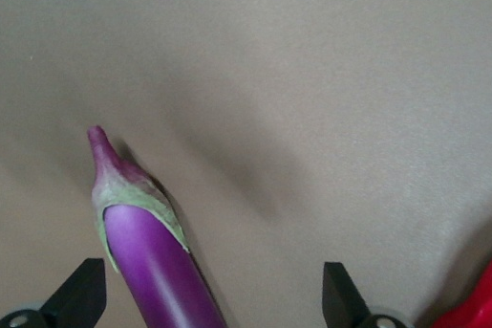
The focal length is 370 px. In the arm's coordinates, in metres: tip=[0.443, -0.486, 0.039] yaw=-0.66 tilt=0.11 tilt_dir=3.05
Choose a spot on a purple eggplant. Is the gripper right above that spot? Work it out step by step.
Purple eggplant: at (160, 282)
Going straight down, the gripper lands at: (227, 240)
Gap right in the picture ≈ -0.028 m
Gap up in the picture ≈ -0.005 m
Picture right, in the arm's axes = (cos(yaw), sin(yaw)) = (cos(-0.66), sin(-0.66)) = (0.790, -0.613)
Picture up, in the arm's axes = (-sin(yaw), cos(yaw)) = (0.613, 0.790)
Move = gap right × picture right + gap up × picture up = -0.028 × (0.790, -0.613) + (-0.005) × (0.613, 0.790) = (-0.025, 0.013) m
Goal = tip + move = (0.443, -0.486) + (-0.025, 0.013) = (0.418, -0.473) m
Distance to move = √((-0.025)² + 0.013²) = 0.028 m
Lined up (within 0.02 m)? 0.028 ≥ 0.02, so no
